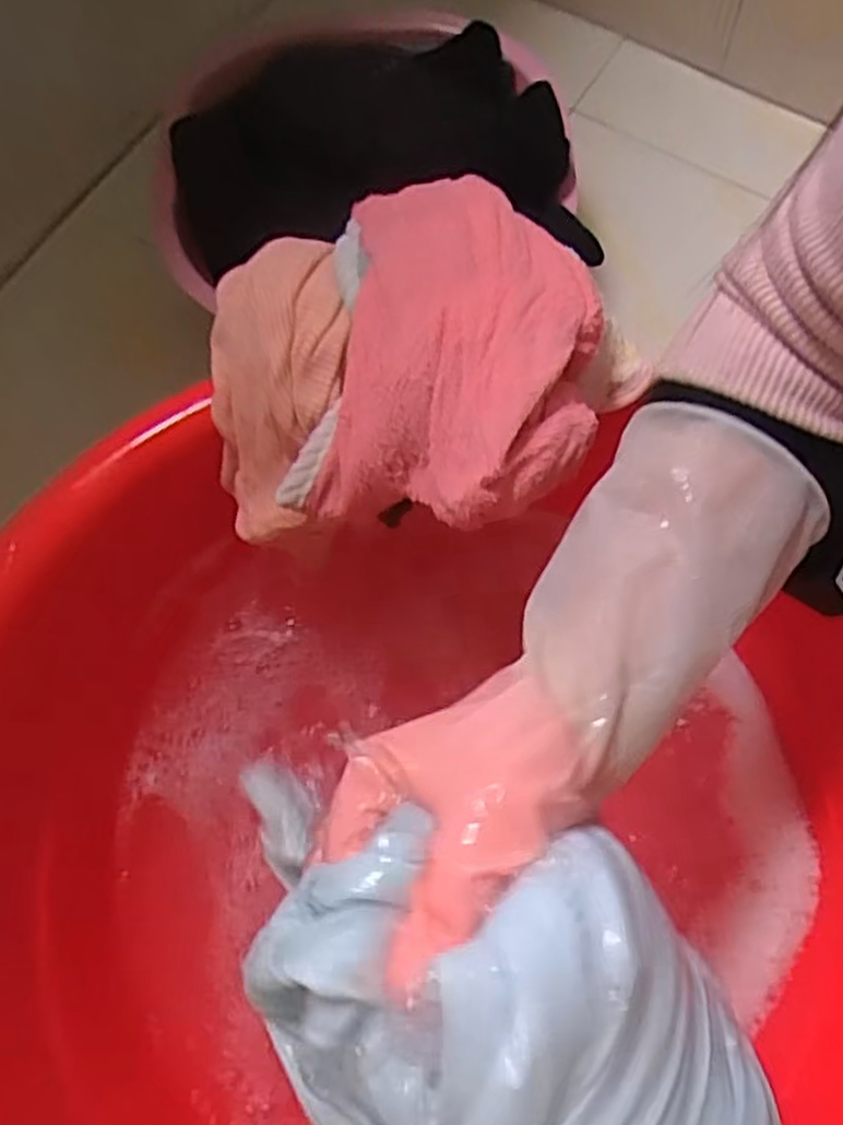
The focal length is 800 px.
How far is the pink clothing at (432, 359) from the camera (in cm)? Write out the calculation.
Edges: (211, 332), (606, 332)
Real size ≈ 21.5 cm
Size in pixels = 606 − 211 = 395 px
Distance from the camera = focal length × real size / size in pixels = 800 × 21.5 / 395 = 43.5 cm
